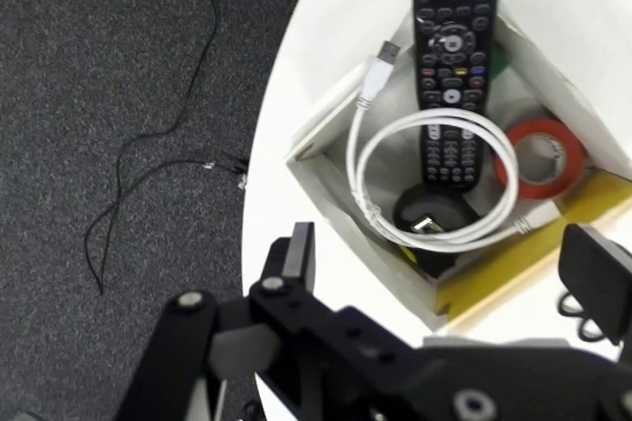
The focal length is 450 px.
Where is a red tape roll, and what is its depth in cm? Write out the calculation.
Position in the image: (545, 132)
Edge pixels: (541, 119), (555, 196)
Span in pixels = √((555 − 541)² + (196 − 119)²) = 78 px
Actual span ≈ 6.3 cm
Distance from the camera = focal length × actual span ÷ span in pixels = 450 × 6.3 ÷ 78 = 36.3 cm
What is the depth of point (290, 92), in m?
0.432
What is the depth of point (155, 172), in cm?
134.7
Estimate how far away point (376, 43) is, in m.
0.406
